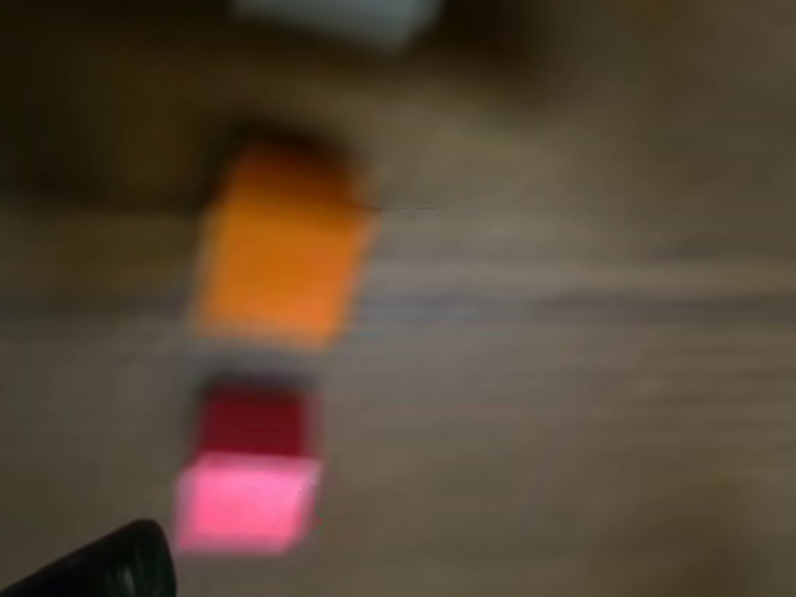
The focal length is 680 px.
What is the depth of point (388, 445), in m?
0.185
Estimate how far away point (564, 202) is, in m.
0.155
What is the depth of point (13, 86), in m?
0.120
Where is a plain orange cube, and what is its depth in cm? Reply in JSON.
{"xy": [290, 231], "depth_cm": 11.9}
